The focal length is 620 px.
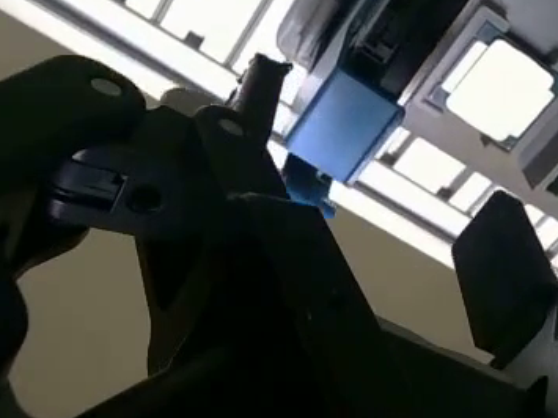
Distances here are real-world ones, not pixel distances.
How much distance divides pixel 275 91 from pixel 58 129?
0.160 ft

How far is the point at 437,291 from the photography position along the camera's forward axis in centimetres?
38.5

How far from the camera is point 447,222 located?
355mm

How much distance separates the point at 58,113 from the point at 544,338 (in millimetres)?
84

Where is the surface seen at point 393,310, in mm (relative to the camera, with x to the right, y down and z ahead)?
(74, 65, 395)

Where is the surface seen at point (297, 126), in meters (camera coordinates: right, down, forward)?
(0.005, -0.021, 0.158)

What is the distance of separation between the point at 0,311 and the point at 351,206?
0.299 m

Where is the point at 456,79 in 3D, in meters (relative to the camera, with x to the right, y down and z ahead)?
(0.085, -0.062, 0.285)

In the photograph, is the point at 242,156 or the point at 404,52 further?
the point at 404,52

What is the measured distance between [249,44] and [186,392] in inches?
10.30

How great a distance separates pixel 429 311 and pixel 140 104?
1.069ft

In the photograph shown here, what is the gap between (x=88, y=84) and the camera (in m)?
0.098

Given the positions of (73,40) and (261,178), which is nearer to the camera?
(261,178)

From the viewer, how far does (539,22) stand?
27.8 centimetres

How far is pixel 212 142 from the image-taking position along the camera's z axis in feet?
0.335

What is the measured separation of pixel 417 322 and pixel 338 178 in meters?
0.263

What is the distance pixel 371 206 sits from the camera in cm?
35.4

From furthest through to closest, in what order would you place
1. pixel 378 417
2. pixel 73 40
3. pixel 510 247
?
pixel 73 40, pixel 510 247, pixel 378 417

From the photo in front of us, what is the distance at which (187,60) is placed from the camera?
319 millimetres

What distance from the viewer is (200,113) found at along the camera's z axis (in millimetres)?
108

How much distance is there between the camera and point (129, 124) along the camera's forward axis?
10.1 centimetres

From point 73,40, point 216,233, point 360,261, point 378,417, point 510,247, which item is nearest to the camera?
point 378,417

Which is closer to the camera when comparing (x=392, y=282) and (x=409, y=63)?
(x=409, y=63)
